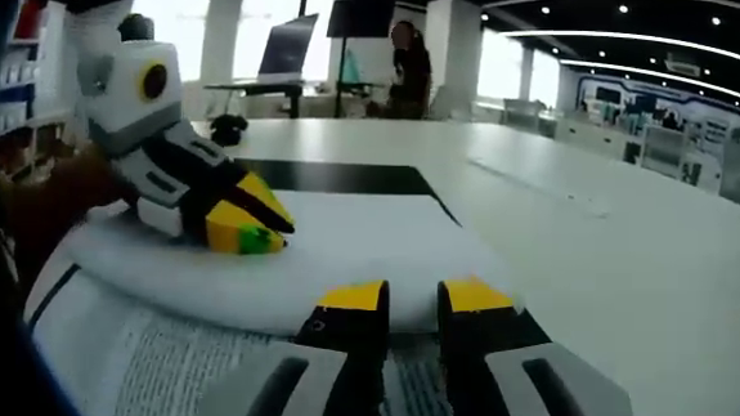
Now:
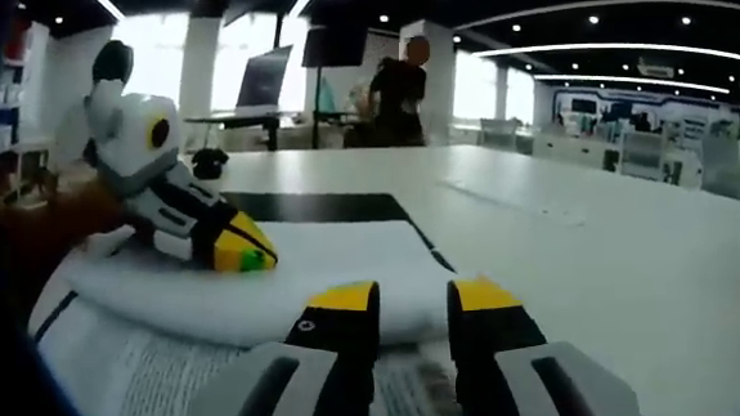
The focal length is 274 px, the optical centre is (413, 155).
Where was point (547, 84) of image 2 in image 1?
[573, 69]
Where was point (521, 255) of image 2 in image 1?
[544, 240]
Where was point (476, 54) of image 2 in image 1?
[503, 34]
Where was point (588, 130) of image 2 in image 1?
[611, 120]
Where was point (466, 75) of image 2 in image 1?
[492, 54]
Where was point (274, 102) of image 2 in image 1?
[297, 70]
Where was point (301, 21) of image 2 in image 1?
out of view
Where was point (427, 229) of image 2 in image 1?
[452, 205]
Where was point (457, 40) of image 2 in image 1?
[485, 18]
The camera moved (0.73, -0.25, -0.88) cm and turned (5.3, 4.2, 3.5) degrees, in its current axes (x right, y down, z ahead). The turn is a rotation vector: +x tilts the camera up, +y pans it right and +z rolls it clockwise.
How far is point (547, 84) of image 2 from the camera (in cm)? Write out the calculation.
Match in image 1: (573, 69)
Lens distortion: too large to triangulate
Estimated depth ≈ 544.6 cm
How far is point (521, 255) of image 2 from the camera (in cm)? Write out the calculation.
Match in image 1: (544, 240)
Lens distortion: too large to triangulate
Estimated depth ≈ 23.1 cm
